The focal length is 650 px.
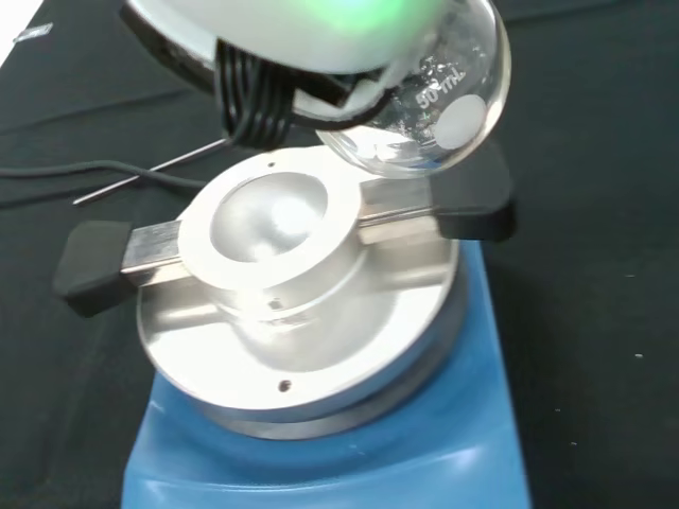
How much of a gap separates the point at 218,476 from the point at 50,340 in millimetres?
215

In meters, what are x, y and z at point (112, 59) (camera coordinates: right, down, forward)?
(-0.236, -0.201, 0.671)

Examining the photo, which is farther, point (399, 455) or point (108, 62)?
point (108, 62)

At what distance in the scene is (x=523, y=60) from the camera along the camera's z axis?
48.5 centimetres

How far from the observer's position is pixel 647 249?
34.6 centimetres

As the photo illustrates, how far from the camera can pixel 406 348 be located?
24.0 centimetres

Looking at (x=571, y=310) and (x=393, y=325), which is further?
(x=571, y=310)

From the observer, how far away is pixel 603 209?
14.61 inches

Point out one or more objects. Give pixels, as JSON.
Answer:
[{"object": "flask", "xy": [436, 117]}]

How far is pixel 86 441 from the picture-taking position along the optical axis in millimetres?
362

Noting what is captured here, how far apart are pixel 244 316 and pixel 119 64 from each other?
497mm

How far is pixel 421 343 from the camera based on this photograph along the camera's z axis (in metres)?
0.245

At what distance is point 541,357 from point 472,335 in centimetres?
6.7

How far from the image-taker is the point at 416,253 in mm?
266

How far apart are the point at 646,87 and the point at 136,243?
341 mm

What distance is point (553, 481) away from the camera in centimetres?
28.4

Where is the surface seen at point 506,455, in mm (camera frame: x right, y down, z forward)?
(60, 73, 237)

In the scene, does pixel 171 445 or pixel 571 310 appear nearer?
pixel 171 445
